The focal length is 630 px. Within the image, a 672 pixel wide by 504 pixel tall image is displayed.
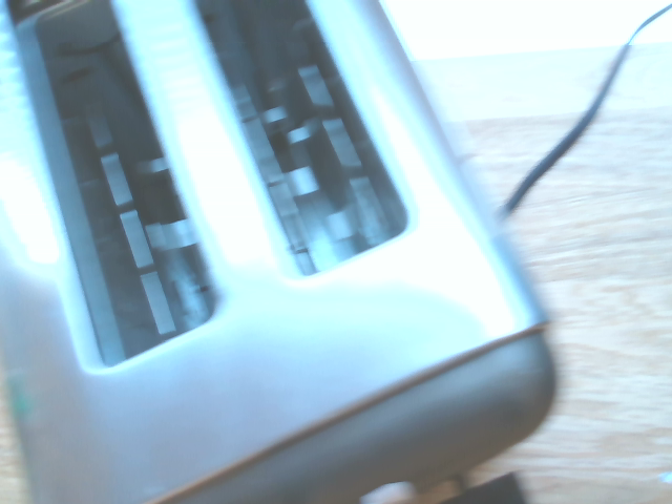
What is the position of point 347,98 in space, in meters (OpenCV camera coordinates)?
(0.003, -0.047, 0.204)

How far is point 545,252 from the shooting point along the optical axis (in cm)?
36.2

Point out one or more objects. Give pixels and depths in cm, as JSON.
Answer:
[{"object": "toaster", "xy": [263, 356], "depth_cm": 16.7}]

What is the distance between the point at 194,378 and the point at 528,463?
0.225 m

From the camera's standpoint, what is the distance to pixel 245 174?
0.184m

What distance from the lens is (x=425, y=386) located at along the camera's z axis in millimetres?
165

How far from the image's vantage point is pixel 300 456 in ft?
0.532

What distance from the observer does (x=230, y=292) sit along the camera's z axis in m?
0.173

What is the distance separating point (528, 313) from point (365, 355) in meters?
0.045

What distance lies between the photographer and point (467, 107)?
0.394m

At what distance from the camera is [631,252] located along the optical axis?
1.174 ft

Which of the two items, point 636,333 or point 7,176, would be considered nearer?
point 7,176

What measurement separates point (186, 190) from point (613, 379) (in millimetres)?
259

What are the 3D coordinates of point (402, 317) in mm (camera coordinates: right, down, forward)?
(17, 19, 167)

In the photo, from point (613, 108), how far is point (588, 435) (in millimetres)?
191

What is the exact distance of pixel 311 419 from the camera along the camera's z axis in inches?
6.38

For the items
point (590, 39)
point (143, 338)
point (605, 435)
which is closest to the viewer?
point (143, 338)

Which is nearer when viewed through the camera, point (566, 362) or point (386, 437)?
point (386, 437)
